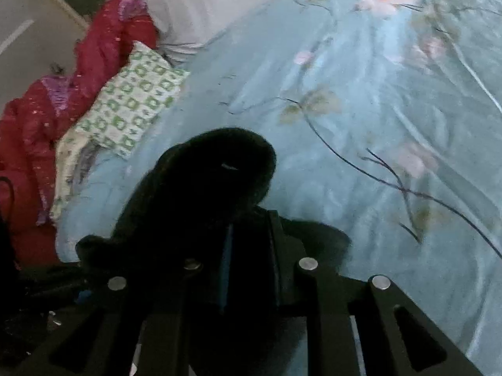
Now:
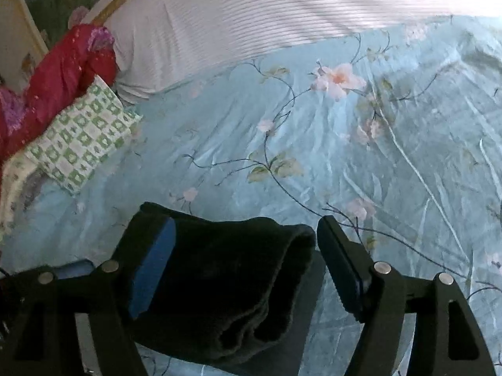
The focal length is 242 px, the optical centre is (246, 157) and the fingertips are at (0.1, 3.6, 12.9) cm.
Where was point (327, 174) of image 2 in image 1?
[373, 109]
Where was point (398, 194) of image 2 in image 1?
[471, 139]
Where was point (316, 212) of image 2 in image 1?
[351, 162]
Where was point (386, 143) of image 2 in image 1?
[451, 63]
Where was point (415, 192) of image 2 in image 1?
[496, 138]
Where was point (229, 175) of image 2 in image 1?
[259, 119]
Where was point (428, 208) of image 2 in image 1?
out of view
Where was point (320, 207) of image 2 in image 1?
[357, 155]
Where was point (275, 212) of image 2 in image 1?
[301, 163]
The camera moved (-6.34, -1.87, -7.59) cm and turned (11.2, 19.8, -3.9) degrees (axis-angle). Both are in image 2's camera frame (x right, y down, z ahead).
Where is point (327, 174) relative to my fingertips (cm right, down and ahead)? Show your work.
Match in image 1: (373, 109)
Lens distortion: too large to triangulate
Depth by eye ≈ 30.0 cm
Right of the camera ≈ 10.5 cm
Down from the camera ≈ 2.2 cm
From the fingertips = (right, down, depth) - fingertips = (10.5, 2.2, 30.0) - (0.1, 3.6, 12.9) = (10.4, -1.4, 17.1) cm
If I closed now, would that point be between the fingertips? no
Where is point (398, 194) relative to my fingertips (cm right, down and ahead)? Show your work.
Match in image 1: (471, 139)
Lens distortion: too large to triangulate
Depth by eye ≈ 22.0 cm
Right of the camera ≈ 16.3 cm
Down from the camera ≈ 3.9 cm
From the fingertips = (right, down, depth) - fingertips = (16.3, 3.9, 22.0) - (0.1, 3.6, 12.9) = (16.2, 0.3, 9.1) cm
If I closed now, would that point be between the fingertips? no
